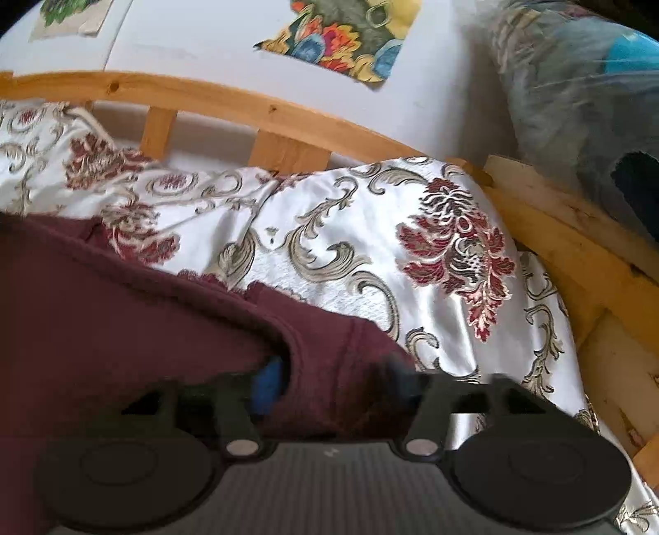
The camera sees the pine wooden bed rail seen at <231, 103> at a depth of thirty-eight centimetres.
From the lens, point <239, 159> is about forty-four centimetres away.
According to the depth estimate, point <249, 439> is six centimetres from the camera.
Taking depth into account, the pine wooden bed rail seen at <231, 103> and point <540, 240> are forty-seven centimetres apart.
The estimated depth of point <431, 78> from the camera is forty-five centimetres.
